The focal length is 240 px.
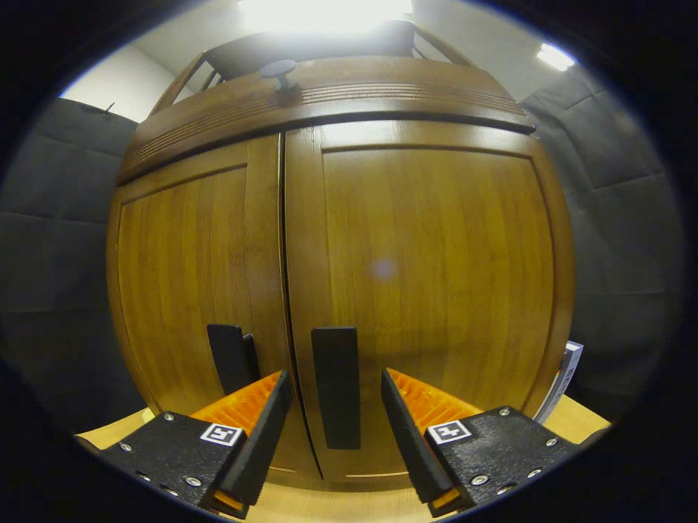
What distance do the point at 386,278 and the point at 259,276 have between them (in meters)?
0.100

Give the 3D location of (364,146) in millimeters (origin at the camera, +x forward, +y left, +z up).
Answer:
(178, -15, 113)

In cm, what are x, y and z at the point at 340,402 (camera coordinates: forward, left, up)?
(14.2, 0.4, -11.8)

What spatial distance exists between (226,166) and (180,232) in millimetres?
85

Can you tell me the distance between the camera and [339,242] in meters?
0.176

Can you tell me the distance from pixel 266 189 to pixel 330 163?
0.196 feet

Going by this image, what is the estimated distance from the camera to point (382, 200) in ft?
0.576

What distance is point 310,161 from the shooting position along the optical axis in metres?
0.179

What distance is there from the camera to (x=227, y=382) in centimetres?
13.6

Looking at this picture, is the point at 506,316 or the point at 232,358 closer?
the point at 232,358

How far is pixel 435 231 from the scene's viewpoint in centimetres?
17.3

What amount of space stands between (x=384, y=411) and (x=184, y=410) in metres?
0.243

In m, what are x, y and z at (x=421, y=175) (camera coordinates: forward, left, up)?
(0.174, -0.061, 0.081)

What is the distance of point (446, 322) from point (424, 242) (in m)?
0.074

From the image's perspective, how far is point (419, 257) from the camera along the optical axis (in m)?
0.173

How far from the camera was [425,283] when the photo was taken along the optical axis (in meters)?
0.172

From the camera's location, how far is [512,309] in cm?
16.4

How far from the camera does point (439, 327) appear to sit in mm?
170

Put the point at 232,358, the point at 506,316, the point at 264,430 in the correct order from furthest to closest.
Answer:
the point at 506,316, the point at 232,358, the point at 264,430

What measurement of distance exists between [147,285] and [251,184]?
172 mm

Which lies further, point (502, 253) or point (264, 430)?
point (502, 253)

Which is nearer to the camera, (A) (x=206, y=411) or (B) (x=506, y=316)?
(A) (x=206, y=411)

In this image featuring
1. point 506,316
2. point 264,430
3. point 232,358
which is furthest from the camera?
point 506,316
